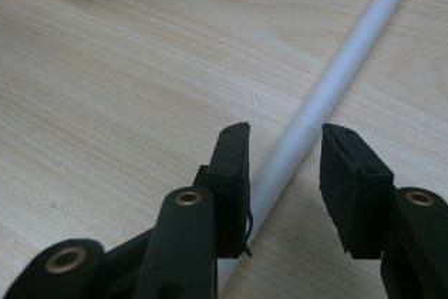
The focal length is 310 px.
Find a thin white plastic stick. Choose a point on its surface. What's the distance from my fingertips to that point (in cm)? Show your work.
Where the fingertips would meet: pixel (282, 146), depth ≈ 11.2 cm
Thin white plastic stick: pixel (272, 177), depth ≈ 11.4 cm
Forward = object depth - fingertip depth = 11.4 - 11.2 = 0.2 cm
Right of the fingertips ≈ -0.4 cm
Down from the fingertips ≈ 1.2 cm
Distance = sqrt(forward^2 + right^2 + down^2) = sqrt(0.2^2 + (-0.4)^2 + 1.2^2) = 1.3 cm
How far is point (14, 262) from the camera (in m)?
0.111
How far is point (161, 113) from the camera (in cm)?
13.7
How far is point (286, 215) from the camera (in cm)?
11.5
